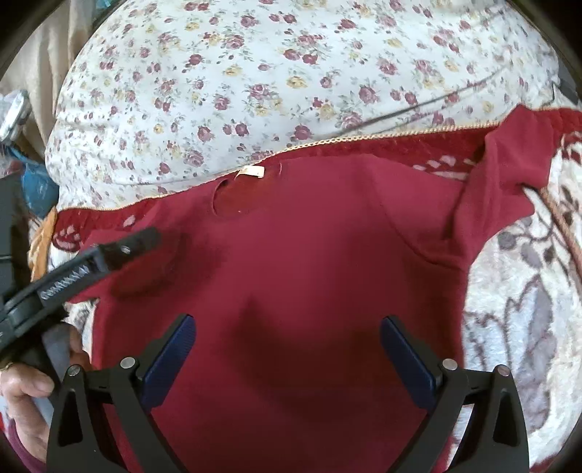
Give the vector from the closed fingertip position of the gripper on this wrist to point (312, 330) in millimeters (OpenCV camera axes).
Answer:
(14, 14, 4)

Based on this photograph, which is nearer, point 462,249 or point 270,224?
point 462,249

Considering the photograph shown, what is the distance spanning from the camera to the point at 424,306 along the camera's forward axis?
0.11 m

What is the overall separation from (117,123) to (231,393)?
0.55 meters

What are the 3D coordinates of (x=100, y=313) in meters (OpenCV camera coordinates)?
(-0.237, 0.080, 0.201)

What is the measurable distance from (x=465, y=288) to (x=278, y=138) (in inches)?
12.07

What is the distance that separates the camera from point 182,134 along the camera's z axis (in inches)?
12.39

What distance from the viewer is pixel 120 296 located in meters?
0.20

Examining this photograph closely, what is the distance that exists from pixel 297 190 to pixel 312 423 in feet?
0.68

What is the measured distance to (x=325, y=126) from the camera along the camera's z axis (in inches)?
11.19

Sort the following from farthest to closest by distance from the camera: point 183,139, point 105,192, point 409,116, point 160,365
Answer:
point 105,192 → point 183,139 → point 409,116 → point 160,365

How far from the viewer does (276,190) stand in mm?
237

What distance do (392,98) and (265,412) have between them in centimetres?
37.9

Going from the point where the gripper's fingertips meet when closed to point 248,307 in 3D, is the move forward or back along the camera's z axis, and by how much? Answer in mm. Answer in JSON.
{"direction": "forward", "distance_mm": 29}

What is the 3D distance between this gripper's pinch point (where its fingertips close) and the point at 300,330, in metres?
0.02

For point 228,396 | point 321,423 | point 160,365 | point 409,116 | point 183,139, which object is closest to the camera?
point 160,365

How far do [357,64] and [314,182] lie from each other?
0.677ft

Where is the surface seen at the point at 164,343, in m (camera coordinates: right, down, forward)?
(-0.053, 0.040, 0.080)

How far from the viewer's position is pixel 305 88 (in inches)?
10.11

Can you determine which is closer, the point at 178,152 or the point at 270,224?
the point at 270,224

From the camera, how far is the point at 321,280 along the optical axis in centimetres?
15.3

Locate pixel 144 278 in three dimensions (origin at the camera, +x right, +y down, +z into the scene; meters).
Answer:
(-0.157, 0.031, 0.209)

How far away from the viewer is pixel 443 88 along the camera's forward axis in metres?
0.21

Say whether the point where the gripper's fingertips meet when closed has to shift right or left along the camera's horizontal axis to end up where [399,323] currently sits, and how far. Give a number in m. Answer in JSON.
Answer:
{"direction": "right", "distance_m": 0.053}

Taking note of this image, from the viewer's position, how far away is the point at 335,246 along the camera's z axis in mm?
168

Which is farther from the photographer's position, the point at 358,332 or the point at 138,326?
the point at 138,326
